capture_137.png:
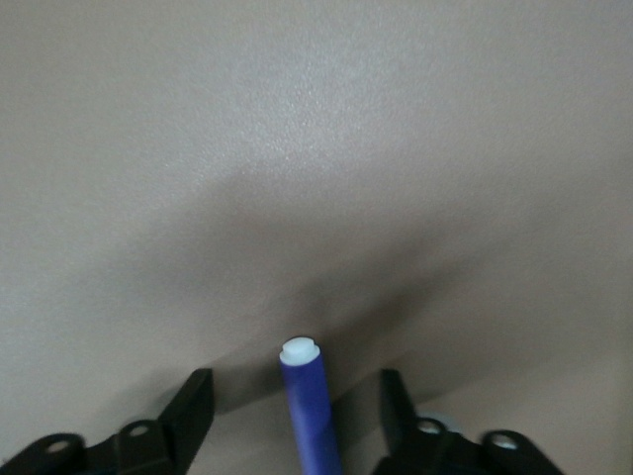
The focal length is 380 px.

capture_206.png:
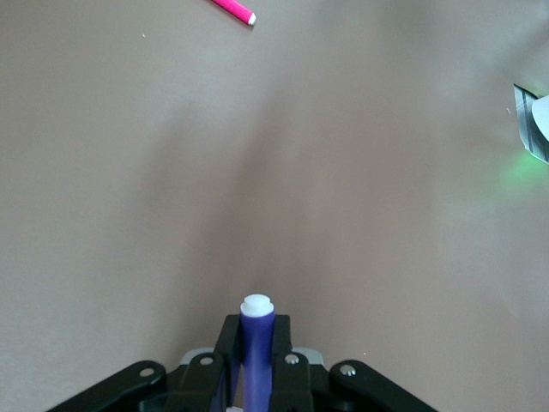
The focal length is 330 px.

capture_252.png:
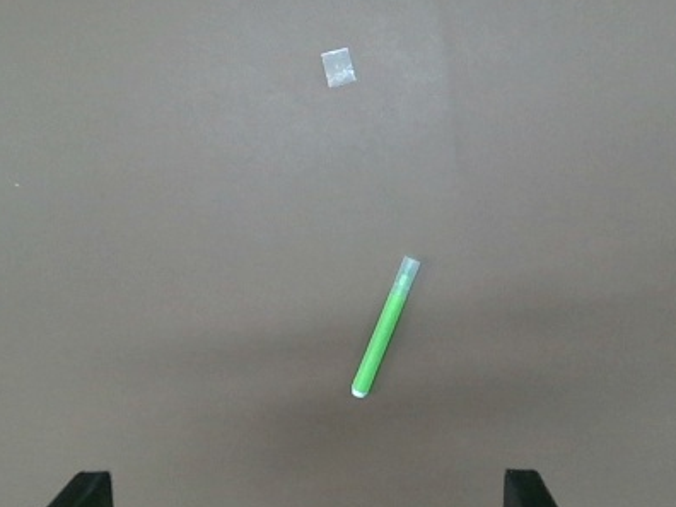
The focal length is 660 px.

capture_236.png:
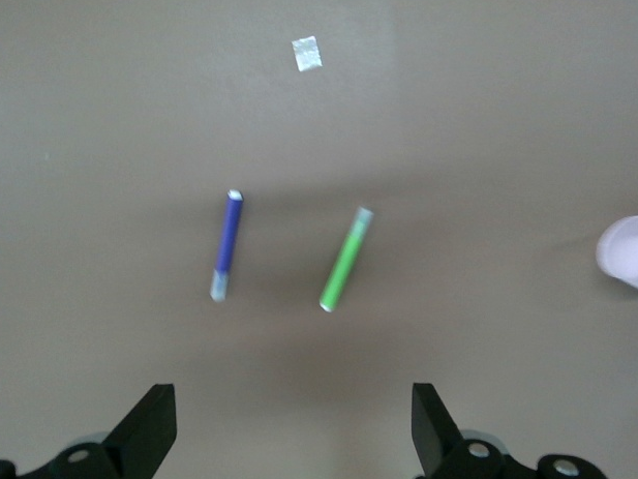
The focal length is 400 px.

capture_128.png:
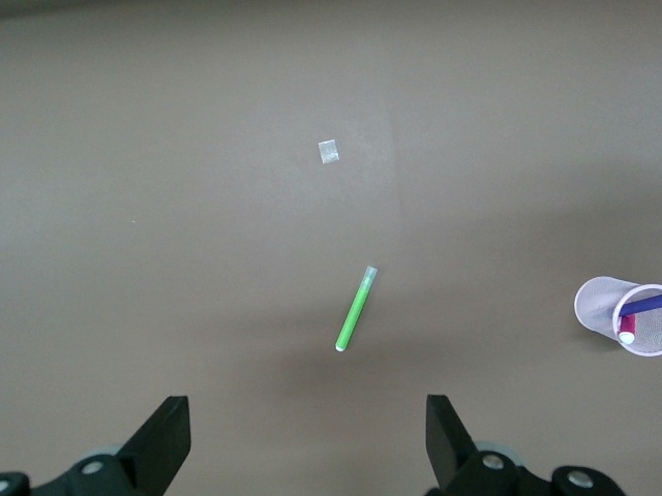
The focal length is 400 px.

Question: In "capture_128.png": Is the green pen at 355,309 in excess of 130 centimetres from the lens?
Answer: no

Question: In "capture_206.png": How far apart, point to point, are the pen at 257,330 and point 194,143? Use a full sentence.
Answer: Point 194,143 lies at a distance from the pen at 257,330 of about 25.6 centimetres.

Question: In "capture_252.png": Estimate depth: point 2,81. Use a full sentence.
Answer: The camera is separated from point 2,81 by 57.9 centimetres.

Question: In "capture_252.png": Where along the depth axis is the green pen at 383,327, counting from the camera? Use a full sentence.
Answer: From where the picture was taken, the green pen at 383,327 is about 57.9 centimetres away.

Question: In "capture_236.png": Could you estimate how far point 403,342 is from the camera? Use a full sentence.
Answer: The estimated depth of point 403,342 from the camera is 51.2 centimetres.

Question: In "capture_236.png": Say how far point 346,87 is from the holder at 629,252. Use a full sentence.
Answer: The segment joining point 346,87 and the holder at 629,252 has a length of 36.7 centimetres.

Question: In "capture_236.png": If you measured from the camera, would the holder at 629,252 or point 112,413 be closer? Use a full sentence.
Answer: Looking at the holder at 629,252 and point 112,413, what sits nearer the lens is the holder at 629,252.

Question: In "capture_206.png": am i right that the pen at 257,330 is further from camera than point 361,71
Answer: no

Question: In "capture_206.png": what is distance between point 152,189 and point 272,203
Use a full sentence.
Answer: Taking depth into account, point 152,189 and point 272,203 are 12.3 centimetres apart.

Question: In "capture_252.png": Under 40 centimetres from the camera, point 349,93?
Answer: no

